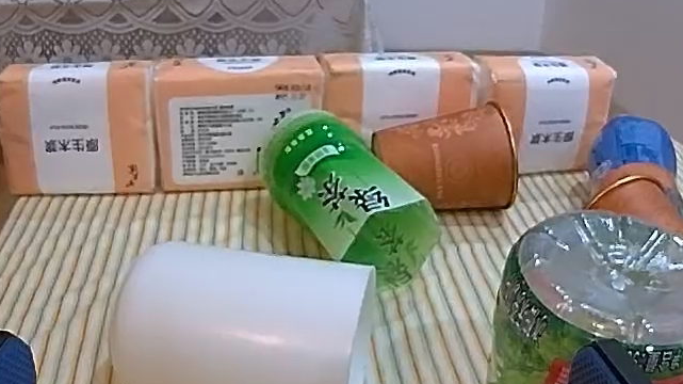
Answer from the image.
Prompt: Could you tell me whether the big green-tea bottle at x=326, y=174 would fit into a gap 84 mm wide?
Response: yes

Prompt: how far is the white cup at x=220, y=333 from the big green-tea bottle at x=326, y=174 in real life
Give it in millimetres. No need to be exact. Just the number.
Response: 149

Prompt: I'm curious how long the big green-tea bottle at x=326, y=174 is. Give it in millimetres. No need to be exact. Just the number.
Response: 120

